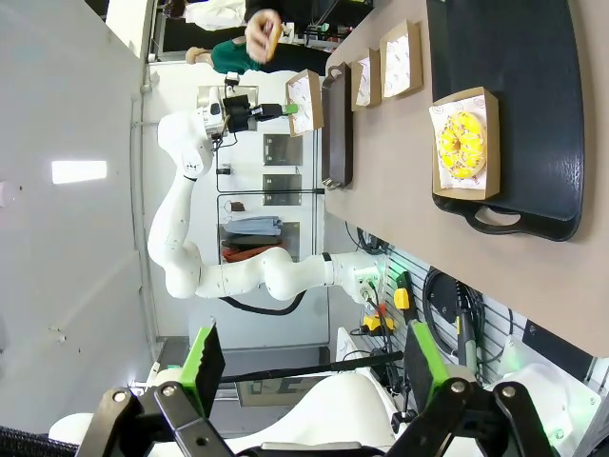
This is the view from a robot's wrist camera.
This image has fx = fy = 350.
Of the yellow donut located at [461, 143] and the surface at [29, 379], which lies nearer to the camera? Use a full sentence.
Out of the yellow donut located at [461, 143] and the surface at [29, 379], closest to the camera is the yellow donut located at [461, 143].

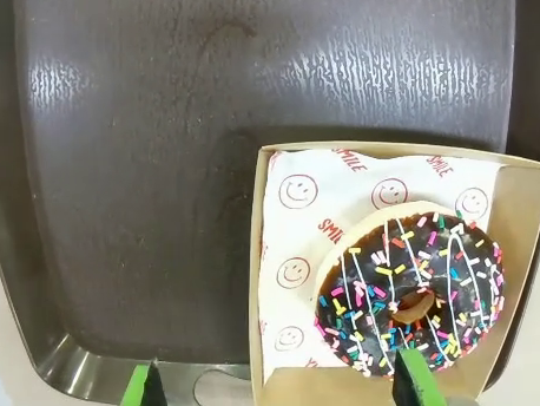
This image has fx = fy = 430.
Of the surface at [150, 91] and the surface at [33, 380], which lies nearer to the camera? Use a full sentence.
Out of the surface at [150, 91] and the surface at [33, 380], closest to the camera is the surface at [150, 91].

